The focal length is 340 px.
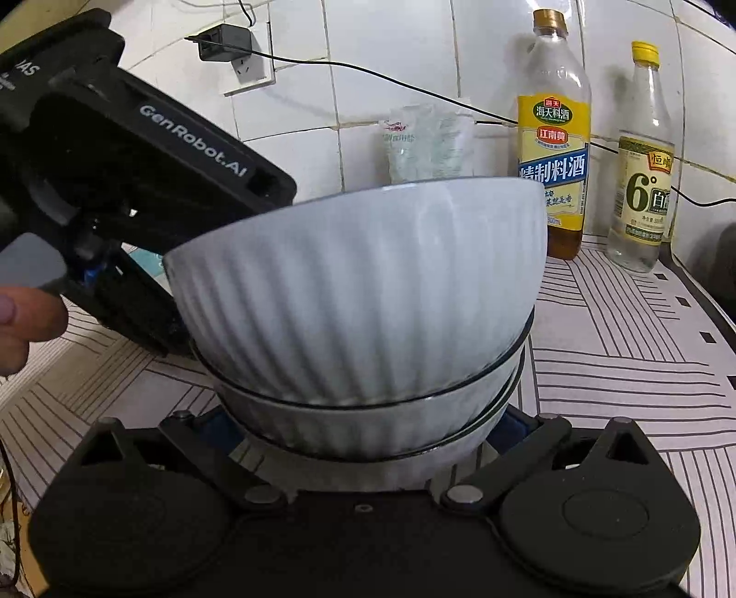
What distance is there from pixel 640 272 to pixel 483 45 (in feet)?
1.002

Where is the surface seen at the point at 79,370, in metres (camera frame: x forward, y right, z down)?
(0.206, -0.232, 0.041)

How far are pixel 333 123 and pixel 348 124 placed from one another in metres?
0.020

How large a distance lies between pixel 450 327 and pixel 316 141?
413mm

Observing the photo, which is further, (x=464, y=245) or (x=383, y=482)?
(x=383, y=482)

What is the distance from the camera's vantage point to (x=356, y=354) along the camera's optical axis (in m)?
0.060

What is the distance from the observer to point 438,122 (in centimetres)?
31.8

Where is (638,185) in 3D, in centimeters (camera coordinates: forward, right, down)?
(23.8, 27.3, -13.5)

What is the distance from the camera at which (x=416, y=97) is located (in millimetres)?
333

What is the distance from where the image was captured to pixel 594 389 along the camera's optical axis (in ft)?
0.528

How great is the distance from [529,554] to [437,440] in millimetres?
40

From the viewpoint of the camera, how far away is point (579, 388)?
164mm

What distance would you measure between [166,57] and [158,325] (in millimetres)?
516

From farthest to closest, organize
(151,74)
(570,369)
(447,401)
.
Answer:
(151,74)
(570,369)
(447,401)

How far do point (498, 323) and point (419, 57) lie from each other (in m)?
0.386

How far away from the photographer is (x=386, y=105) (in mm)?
347

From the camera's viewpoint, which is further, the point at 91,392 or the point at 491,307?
the point at 91,392

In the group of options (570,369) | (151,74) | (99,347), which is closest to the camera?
(570,369)

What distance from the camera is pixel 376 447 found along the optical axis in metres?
0.073

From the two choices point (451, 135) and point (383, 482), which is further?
point (451, 135)

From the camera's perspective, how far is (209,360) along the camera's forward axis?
7.7cm

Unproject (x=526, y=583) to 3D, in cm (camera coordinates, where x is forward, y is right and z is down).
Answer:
(3.5, 2.4, 3.8)

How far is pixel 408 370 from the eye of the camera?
0.063 m
